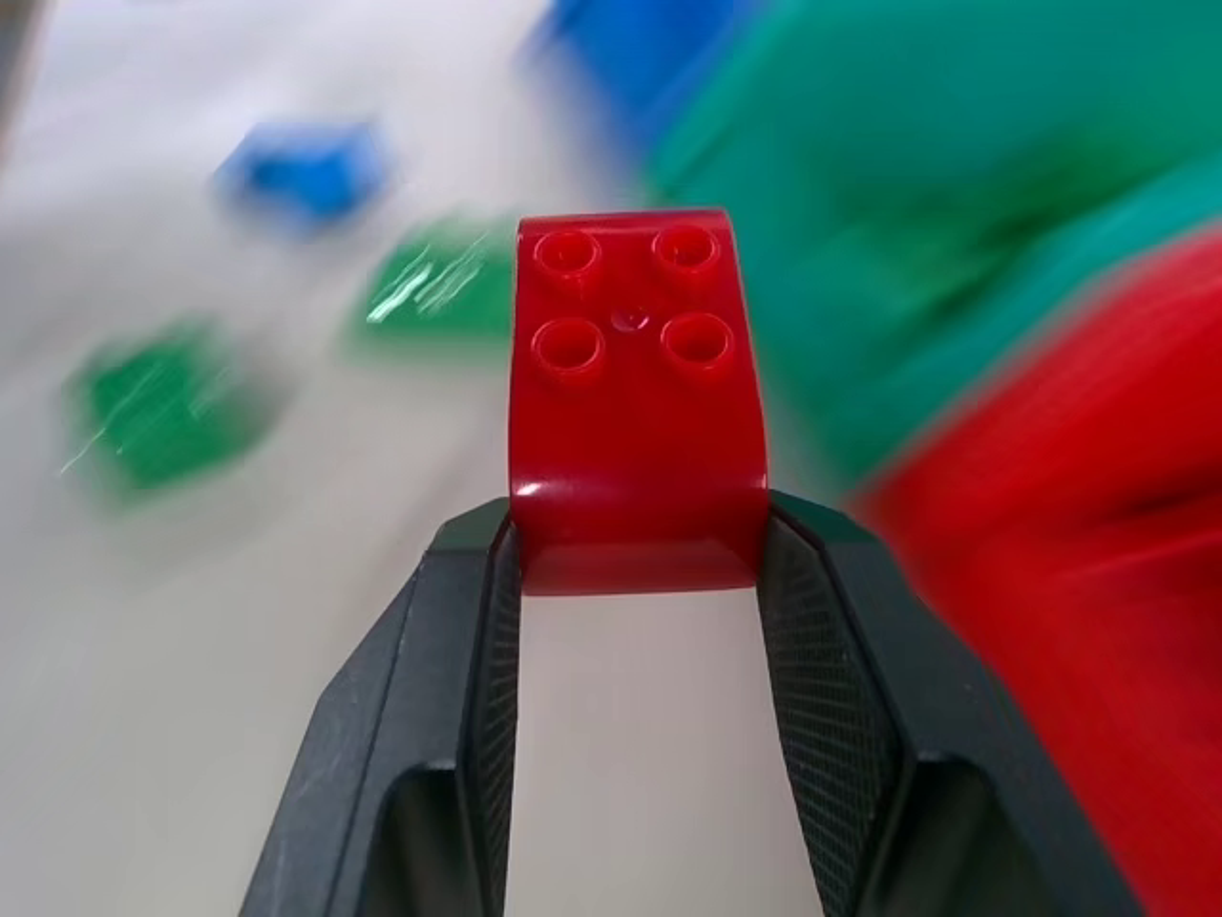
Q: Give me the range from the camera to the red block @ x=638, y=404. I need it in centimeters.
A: 9.5 centimeters
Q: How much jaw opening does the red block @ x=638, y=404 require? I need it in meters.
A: 0.031 meters
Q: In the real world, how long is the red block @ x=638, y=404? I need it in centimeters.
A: 5.4 centimeters
